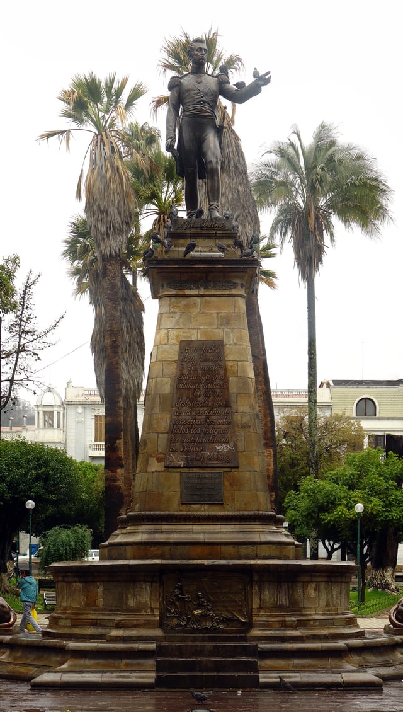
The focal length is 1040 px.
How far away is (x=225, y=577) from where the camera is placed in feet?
41.8

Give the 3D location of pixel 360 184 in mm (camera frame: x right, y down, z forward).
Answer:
(5371, -5775, 35062)

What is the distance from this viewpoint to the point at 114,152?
2845 centimetres

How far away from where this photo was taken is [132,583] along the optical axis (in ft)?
42.2

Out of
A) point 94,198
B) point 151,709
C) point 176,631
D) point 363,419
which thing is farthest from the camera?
point 363,419

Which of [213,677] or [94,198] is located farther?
[94,198]

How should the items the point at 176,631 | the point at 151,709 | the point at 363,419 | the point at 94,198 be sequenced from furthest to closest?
the point at 363,419 > the point at 94,198 > the point at 176,631 > the point at 151,709

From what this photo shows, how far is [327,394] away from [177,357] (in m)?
53.1

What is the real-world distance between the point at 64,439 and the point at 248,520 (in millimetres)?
57520

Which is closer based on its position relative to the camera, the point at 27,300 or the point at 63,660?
the point at 63,660

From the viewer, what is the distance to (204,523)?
44.9 ft

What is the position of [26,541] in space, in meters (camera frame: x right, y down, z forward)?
(-11.69, 12.41, 69.44)

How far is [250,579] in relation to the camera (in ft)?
41.9

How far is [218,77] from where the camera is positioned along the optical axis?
16.3 meters

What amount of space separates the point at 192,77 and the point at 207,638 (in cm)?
859

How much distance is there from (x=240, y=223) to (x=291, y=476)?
92.1 feet

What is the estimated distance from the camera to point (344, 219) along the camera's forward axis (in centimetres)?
3559

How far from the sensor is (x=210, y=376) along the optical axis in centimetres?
1447

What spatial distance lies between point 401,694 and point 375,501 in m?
23.5

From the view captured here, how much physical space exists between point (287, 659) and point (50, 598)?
1993 centimetres

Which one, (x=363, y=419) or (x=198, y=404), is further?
(x=363, y=419)

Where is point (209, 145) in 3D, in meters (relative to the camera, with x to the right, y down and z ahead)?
(0.12, -3.24, 16.02)

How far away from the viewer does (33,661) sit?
13.0 m
